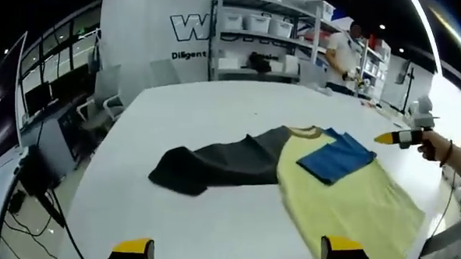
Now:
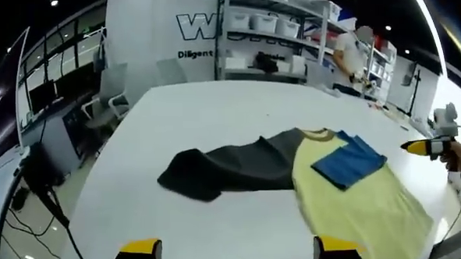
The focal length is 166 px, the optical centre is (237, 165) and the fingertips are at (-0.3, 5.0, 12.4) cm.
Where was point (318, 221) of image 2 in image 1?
[301, 215]
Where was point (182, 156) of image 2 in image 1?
[170, 154]
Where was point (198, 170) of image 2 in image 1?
[186, 167]
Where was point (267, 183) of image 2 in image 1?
[252, 178]
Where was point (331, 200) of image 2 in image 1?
[315, 194]
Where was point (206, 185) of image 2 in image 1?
[194, 181]
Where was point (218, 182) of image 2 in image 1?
[205, 178]
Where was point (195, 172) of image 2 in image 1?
[183, 168]
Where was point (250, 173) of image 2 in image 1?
[236, 169]
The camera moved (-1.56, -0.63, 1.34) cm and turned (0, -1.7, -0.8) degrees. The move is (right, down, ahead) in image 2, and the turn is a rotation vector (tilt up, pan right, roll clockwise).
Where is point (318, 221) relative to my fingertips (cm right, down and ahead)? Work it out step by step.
Same point in image 1: (301, 215)
Lens distortion: too large to triangulate
Depth by eye ≈ 20.9 cm
Right of the camera ≈ 11.8 cm
Down from the camera ≈ 8.1 cm
Offset = (right, down, depth) − fingertips = (11.8, 8.1, 20.9) − (-0.3, 5.0, 12.4) = (12.1, 3.1, 8.5) cm
Between the fingers? no
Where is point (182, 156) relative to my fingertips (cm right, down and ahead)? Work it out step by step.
Same point in image 1: (170, 154)
Lens distortion: small
Corrected for the turn = (170, 154) rotated by (0, 1.7, 0.8) degrees = (176, 153)
Shift in x = 176 − 182 = -6 px, too small to triangulate
Depth by eye ≈ 25.1 cm
Right of the camera ≈ -8.7 cm
Down from the camera ≈ -1.5 cm
Offset = (right, down, depth) − fingertips = (-8.7, -1.5, 25.1) − (-0.3, 5.0, 12.4) = (-8.4, -6.5, 12.7) cm
Between the fingers? no
